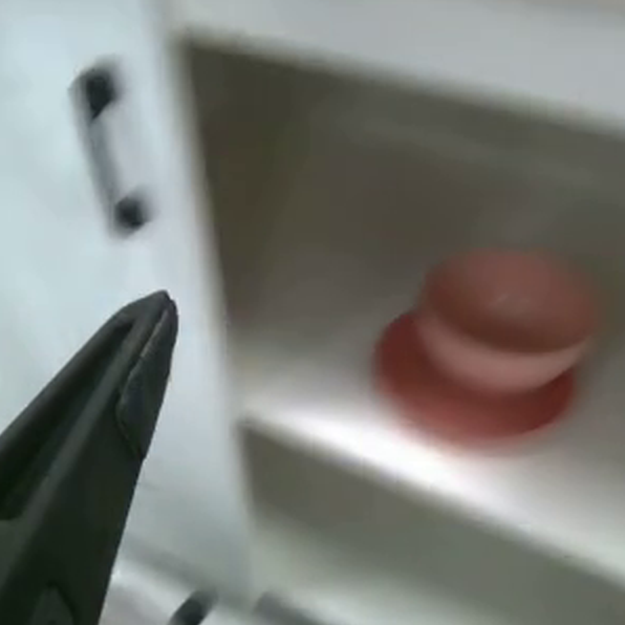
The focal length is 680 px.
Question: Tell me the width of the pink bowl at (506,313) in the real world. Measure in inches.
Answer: 5.2 inches

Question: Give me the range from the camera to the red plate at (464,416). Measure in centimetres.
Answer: 49.9 centimetres

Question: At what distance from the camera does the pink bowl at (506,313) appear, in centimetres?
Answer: 58.1 centimetres

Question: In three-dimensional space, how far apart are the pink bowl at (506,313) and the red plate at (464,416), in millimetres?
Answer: 122 millimetres

